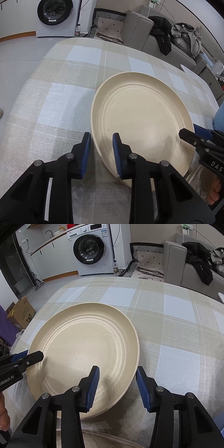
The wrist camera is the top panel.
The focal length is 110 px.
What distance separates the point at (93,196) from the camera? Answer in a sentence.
From the lens, the point at (93,196) is about 117 millimeters away.

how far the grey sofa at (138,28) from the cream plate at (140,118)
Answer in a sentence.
The vector from the grey sofa at (138,28) to the cream plate at (140,118) has a length of 1538 millimeters.

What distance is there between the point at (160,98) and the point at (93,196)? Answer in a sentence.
In the real scene, the point at (160,98) and the point at (93,196) are separated by 249 millimeters, point to point.

